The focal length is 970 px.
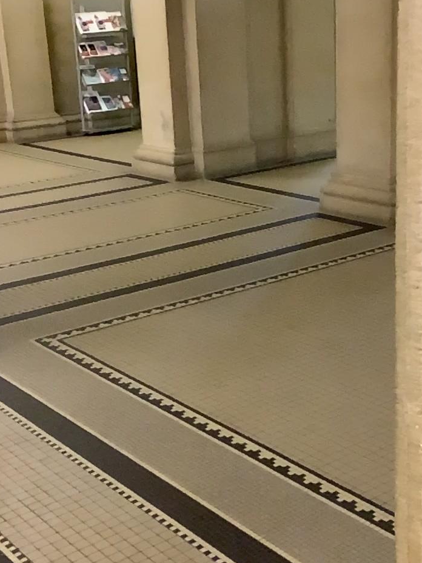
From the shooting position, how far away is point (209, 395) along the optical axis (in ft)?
12.8

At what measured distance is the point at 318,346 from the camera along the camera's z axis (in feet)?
14.2

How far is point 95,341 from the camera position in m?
4.58

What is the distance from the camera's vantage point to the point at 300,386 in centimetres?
393
